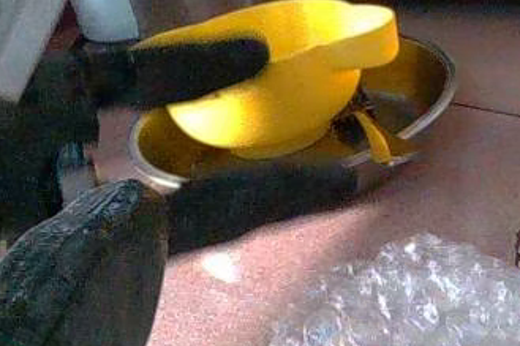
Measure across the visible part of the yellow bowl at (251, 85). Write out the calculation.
Actual span ≈ 10.9 cm
Opposite edges: (168, 110), (399, 42)
Span in pixels = sqrt((399 - 168)^2 + (110 - 42)^2) = 241 px
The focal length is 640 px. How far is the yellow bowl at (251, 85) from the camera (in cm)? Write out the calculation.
Distance = focal length * actual span / span in pixels = 640 * 10.9 / 241 = 28.9 cm
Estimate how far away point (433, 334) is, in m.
0.16
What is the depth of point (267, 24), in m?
0.35
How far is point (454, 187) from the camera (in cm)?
27.2
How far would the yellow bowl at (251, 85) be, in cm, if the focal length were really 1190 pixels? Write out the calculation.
Distance = focal length * actual span / span in pixels = 1190 * 10.9 / 241 = 53.8 cm
